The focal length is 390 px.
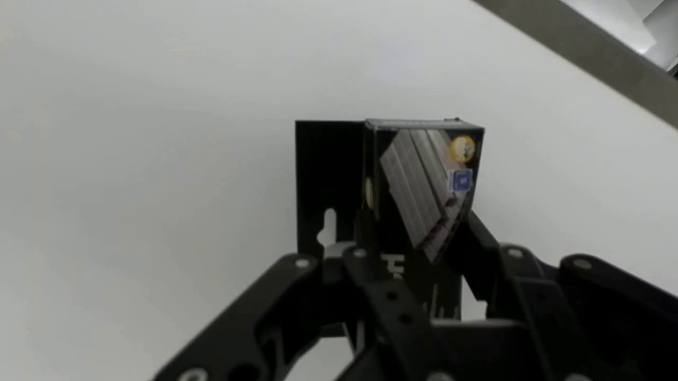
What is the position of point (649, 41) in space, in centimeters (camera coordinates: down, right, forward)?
(-13.1, 26.6, 33.8)

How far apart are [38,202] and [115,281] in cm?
6.7

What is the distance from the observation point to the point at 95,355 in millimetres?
286

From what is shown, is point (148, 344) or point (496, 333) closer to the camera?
point (496, 333)

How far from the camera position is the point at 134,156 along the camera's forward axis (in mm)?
213

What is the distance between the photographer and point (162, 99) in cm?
19.8

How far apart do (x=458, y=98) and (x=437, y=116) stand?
0.55 inches

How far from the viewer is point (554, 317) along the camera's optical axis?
0.293 ft

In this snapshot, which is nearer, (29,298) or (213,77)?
(213,77)

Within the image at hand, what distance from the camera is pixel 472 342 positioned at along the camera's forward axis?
0.090 m

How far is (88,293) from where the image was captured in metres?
0.259

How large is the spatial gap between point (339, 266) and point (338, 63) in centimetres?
11.1

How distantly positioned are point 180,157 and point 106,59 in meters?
0.058

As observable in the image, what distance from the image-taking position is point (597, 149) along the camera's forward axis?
23.0cm

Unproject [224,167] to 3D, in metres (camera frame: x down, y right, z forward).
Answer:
(-0.013, -0.066, 0.218)

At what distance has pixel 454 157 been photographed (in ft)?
0.462

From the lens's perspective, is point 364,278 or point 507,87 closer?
point 364,278

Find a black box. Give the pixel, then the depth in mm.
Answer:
[416, 180], 144 mm
